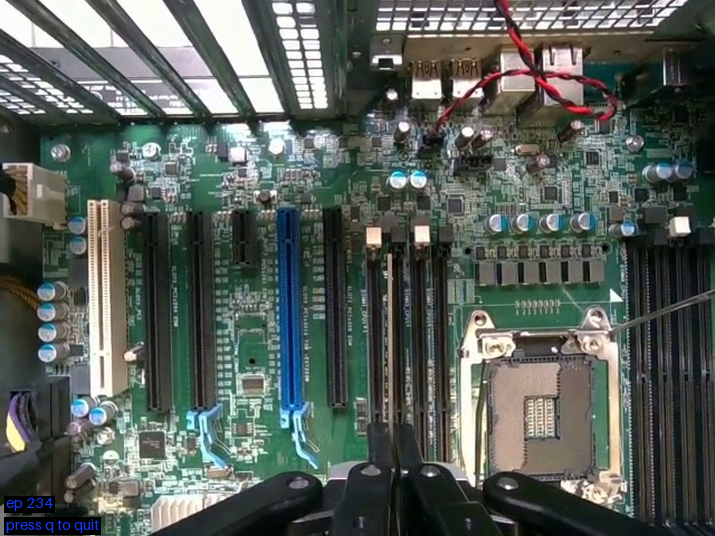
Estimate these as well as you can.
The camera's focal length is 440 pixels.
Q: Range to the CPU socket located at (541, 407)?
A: ~20.7 centimetres
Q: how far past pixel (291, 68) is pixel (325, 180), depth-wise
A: ~5.2 centimetres
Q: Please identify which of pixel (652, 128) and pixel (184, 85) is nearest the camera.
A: pixel (184, 85)
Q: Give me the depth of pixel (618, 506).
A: ~20.8 centimetres
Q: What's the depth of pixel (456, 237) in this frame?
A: ~20.9 centimetres
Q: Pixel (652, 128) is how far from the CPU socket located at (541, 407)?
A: ~14.5 centimetres
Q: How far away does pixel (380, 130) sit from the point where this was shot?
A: ~20.8 centimetres
